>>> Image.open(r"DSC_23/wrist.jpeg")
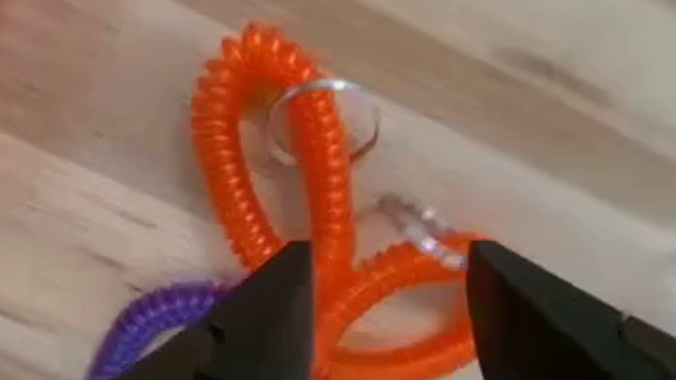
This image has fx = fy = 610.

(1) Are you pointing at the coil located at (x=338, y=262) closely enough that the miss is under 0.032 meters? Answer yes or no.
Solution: yes
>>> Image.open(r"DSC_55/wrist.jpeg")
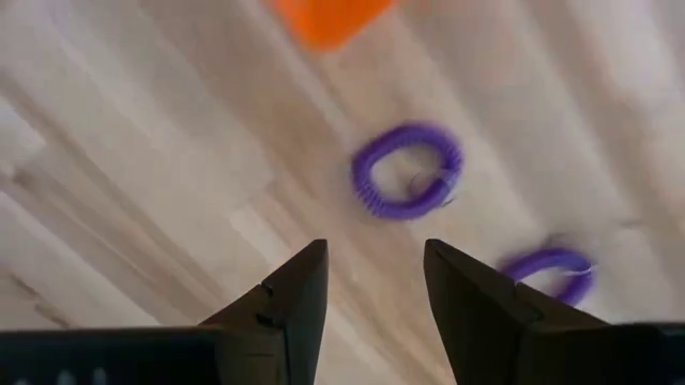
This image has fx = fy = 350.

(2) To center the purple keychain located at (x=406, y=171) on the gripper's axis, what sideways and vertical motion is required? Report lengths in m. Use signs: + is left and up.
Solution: (-0.02, +0.00)
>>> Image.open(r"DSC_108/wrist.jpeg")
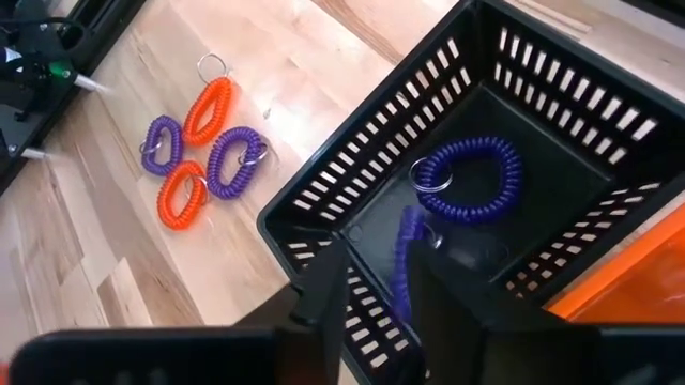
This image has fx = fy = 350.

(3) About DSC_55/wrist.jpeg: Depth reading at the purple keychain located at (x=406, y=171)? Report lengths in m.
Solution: 0.18
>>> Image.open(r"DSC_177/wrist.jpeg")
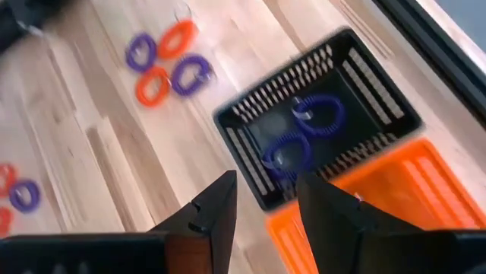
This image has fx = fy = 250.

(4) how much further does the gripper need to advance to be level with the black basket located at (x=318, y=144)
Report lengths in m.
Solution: 0.15
